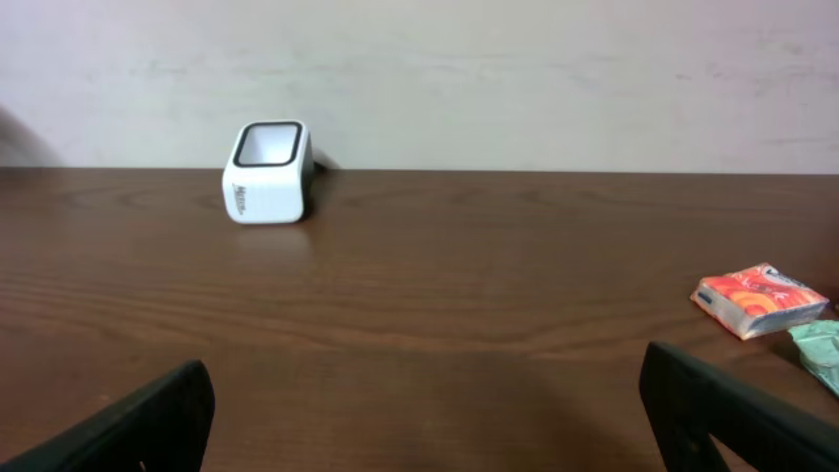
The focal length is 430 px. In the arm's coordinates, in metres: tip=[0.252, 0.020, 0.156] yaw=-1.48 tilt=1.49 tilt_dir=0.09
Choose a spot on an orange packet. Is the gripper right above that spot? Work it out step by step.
Orange packet: at (755, 300)
Going straight down, the gripper lands: below the picture
Error right in the picture: about 0.252 m
Error up in the picture: about 0.189 m
Picture right, in the arm's axes = (cos(yaw), sin(yaw)) = (cos(-1.48), sin(-1.48)) = (0.091, -0.996)
Picture up, in the arm's axes = (-sin(yaw), cos(yaw)) = (0.996, 0.091)
Move = error right * picture right + error up * picture up = 0.252 * (0.091, -0.996) + 0.189 * (0.996, 0.091) = (0.211, -0.234) m
Goal = tip + move = (0.252, 0.020) + (0.211, -0.234) = (0.463, -0.214) m
Distance to move = sqrt(0.211^2 + (-0.234)^2) = 0.315 m
Lined up (within 0.02 m)? 0.315 >= 0.02, so no
